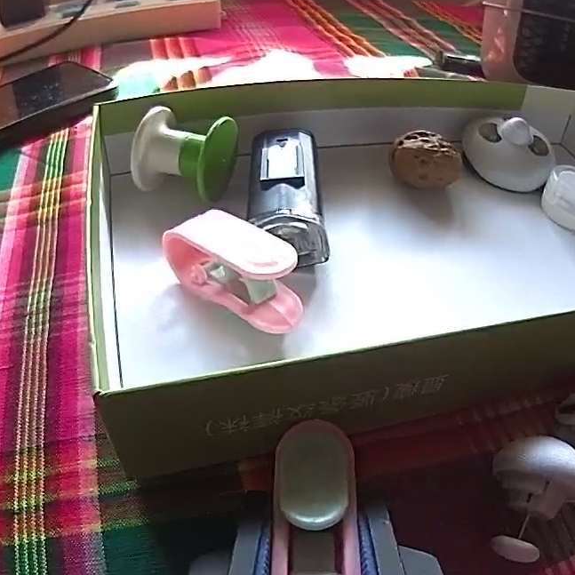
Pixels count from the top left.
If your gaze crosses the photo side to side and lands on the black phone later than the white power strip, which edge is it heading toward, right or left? Left
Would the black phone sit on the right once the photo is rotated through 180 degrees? Yes
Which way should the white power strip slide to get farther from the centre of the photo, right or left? Left
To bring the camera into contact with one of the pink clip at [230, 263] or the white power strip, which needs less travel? The pink clip
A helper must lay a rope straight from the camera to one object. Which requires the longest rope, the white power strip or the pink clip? The white power strip
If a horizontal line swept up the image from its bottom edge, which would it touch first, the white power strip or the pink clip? The pink clip
